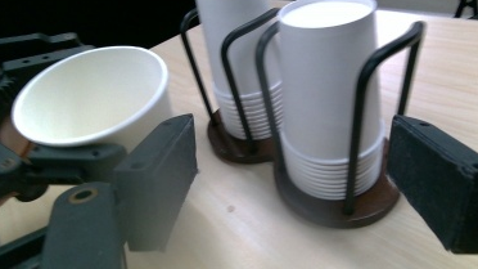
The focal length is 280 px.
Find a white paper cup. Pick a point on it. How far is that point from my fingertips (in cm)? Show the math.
Where the fingertips would meet: pixel (288, 135), depth ≈ 11.2 cm
White paper cup: pixel (94, 101), depth ≈ 18.2 cm
Ahead = object depth − fingertip depth = 18.2 − 11.2 = 7.0 cm
Right of the fingertips ≈ -12.2 cm
Down from the fingertips ≈ -1.7 cm
Distance = √(ahead² + right² + down²) = √(7.0² + (-12.2)² + (-1.7)²) = 14.2 cm
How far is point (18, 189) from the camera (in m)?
0.12
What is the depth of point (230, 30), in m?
0.21
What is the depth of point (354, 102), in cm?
14.5
